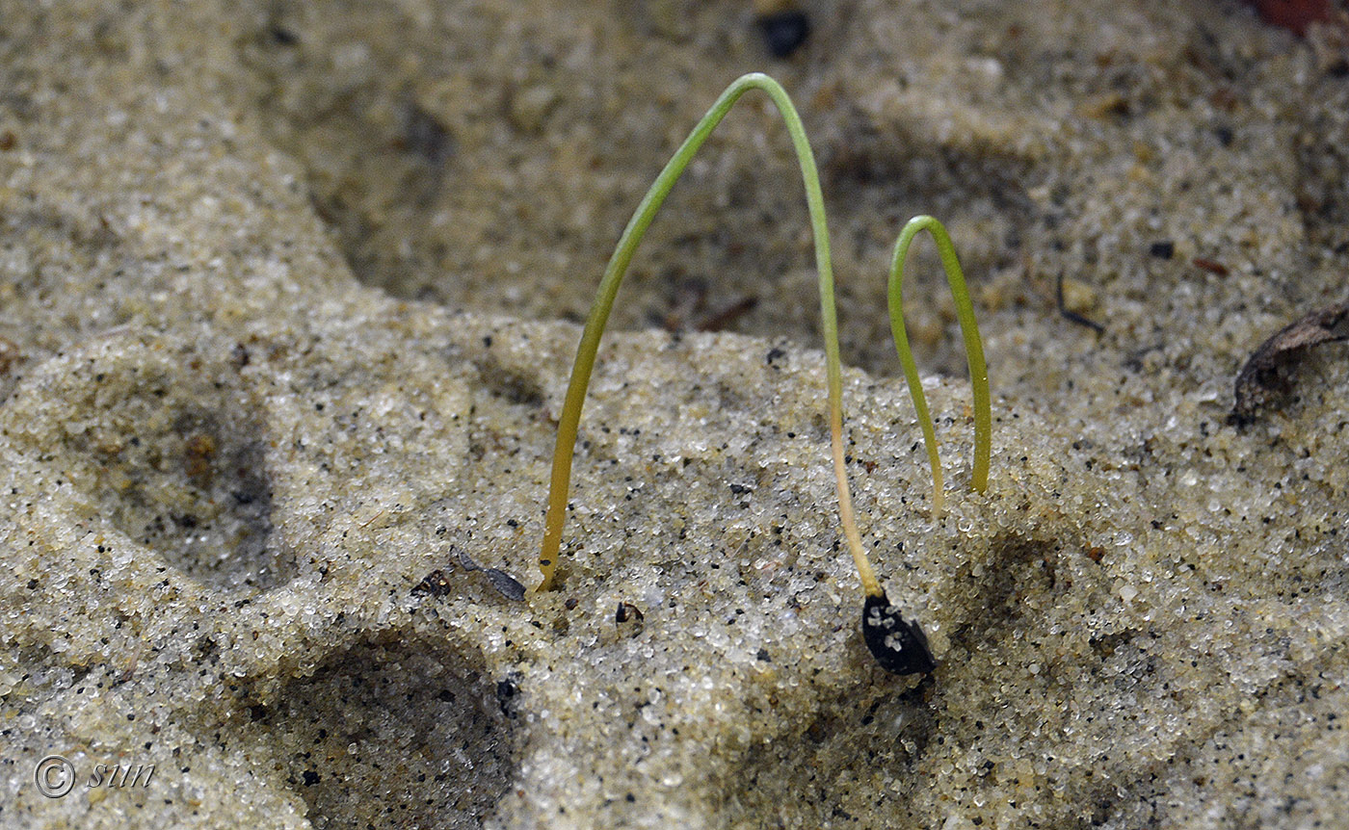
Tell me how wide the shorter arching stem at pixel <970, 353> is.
Roughly 0.3 cm
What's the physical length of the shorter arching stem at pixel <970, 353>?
Roughly 1.1 cm
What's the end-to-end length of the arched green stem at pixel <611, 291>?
Roughly 2.0 cm
